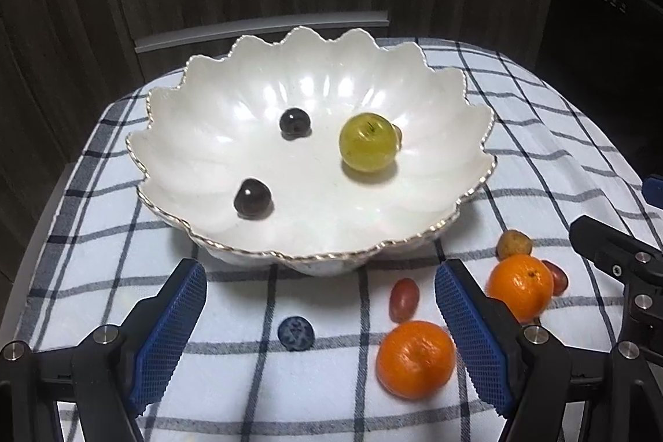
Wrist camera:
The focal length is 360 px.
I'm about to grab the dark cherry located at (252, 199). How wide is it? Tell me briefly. I'd estimate 1.1 in.
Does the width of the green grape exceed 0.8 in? Yes.
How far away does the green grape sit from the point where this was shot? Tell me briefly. That's 10.6 in.
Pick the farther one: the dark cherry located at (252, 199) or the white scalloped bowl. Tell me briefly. Probably the white scalloped bowl.
